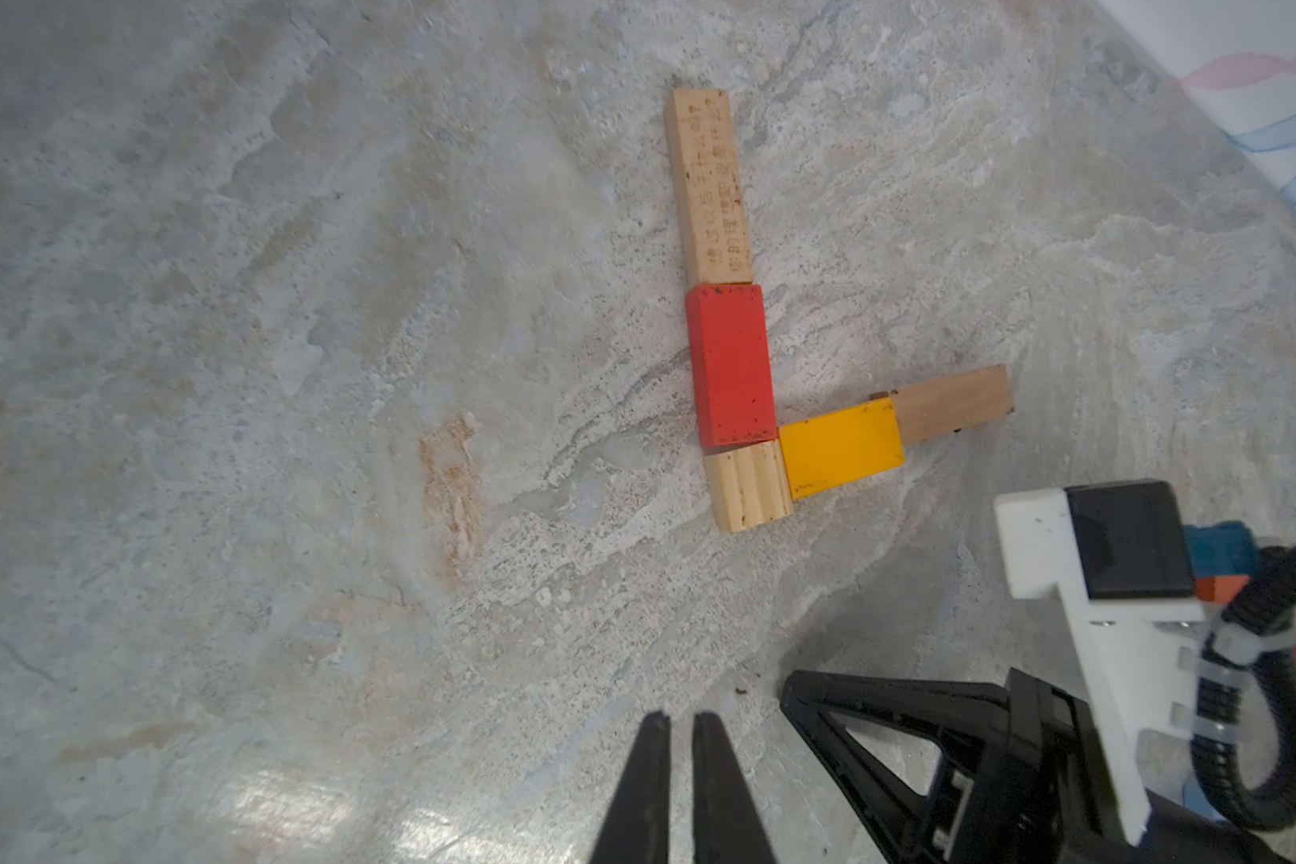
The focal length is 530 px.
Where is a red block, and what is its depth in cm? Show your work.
Pixel: (723, 308)
Endpoints: (721, 285), (740, 443)
Apparent size = √((740 − 721)² + (443 − 285)²) = 159 px
Actual size ≈ 6.0 cm
Distance from the camera = focal length × actual size / apparent size = 530 × 6.0 / 159 = 20.0 cm
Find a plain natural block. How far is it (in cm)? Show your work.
Pixel: (745, 473)
Endpoints: (711, 495), (787, 478)
Apparent size = √((787 − 711)² + (495 − 478)²) = 78 px
Actual size ≈ 3.3 cm
Distance from the camera = focal length × actual size / apparent size = 530 × 3.3 / 78 = 22.4 cm
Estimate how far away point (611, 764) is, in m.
0.20
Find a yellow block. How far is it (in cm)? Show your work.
Pixel: (840, 447)
Endpoints: (831, 413), (851, 480)
Apparent size = √((851 − 831)² + (480 − 413)²) = 70 px
Actual size ≈ 2.8 cm
Distance from the camera = focal length × actual size / apparent size = 530 × 2.8 / 70 = 21.2 cm
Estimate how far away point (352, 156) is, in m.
0.18
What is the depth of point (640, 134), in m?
0.22
